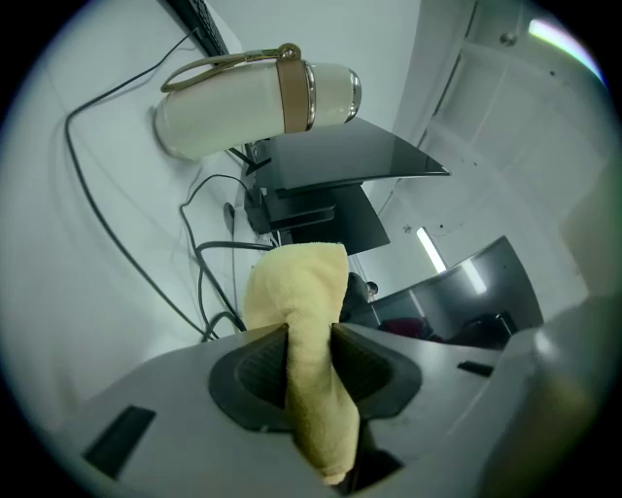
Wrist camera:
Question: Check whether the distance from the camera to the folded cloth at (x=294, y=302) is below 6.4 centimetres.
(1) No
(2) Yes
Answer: 1

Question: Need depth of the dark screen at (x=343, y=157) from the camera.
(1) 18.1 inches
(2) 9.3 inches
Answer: 2

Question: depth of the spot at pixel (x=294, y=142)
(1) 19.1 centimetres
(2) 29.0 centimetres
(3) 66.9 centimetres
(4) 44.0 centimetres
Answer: 2

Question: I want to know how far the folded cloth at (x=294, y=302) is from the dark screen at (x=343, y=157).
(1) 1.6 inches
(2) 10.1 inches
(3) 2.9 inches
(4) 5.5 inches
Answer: 2

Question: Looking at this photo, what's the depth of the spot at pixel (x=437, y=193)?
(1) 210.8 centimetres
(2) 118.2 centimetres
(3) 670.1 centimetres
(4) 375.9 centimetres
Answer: 1

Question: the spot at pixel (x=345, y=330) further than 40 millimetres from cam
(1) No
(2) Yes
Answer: 2

